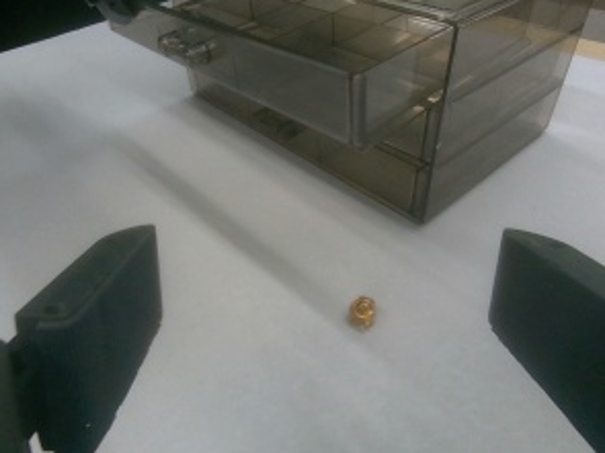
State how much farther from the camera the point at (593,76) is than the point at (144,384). about 17.2 cm
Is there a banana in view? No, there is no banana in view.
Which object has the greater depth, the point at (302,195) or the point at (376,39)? the point at (302,195)
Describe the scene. A small gold-coloured metal piece lies on a white surface between two dark gripper fingers. Behind it is a see-through, smoky-grey box with drawers, and the top drawer is pulled open.
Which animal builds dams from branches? Beavers build dams from branches.
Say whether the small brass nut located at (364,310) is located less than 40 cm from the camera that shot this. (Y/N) Y
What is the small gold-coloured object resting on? It is resting on a white surface.
